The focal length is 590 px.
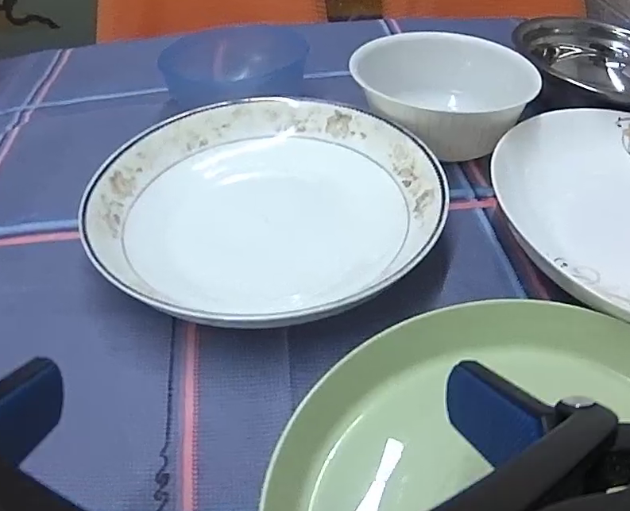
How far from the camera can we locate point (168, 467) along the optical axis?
19.5cm

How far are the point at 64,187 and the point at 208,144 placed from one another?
0.090 metres

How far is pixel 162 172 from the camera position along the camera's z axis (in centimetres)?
31.2

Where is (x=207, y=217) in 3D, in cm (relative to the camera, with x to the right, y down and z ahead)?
(-5.4, -1.9, 29.3)

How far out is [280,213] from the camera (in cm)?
29.4

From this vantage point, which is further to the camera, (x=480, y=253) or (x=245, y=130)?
(x=245, y=130)

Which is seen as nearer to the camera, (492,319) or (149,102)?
(492,319)

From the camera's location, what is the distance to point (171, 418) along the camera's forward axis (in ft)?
0.692

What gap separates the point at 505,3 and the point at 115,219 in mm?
841

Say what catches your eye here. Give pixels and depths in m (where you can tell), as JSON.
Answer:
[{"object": "green plate", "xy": [410, 409], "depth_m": 0.209}, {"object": "blue plastic bowl", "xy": [235, 63]}, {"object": "gold-rimmed white plate", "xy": [267, 210], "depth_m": 0.297}, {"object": "steel bowl", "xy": [604, 67], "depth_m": 0.386}, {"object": "white bowl", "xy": [446, 91], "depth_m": 0.371}]

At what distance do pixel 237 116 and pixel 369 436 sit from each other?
8.05 inches

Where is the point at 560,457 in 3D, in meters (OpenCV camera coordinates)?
(0.038, 0.031, 0.081)

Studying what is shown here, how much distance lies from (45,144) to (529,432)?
13.90 inches

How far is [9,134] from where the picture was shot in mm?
373

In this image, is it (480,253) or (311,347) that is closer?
(311,347)

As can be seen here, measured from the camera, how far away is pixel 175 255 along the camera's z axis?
0.892ft

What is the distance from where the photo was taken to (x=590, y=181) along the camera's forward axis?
1.008 ft

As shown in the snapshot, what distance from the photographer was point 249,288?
258 mm
